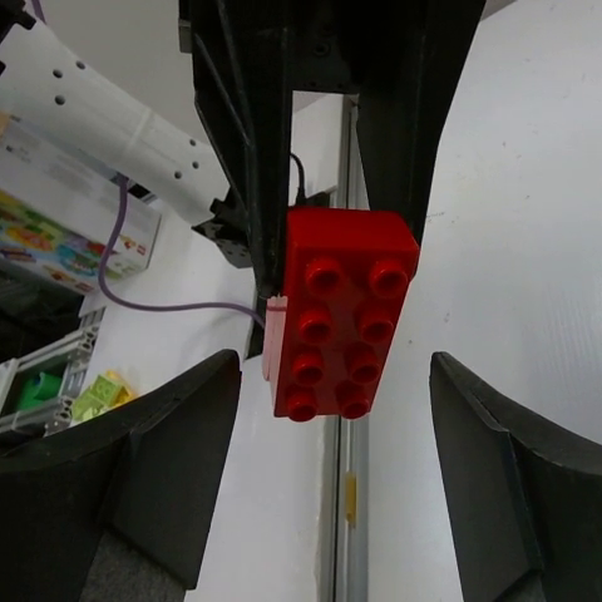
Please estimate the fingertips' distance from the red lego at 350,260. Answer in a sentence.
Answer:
The red lego at 350,260 lies roughly 4.2 centimetres from the fingertips.
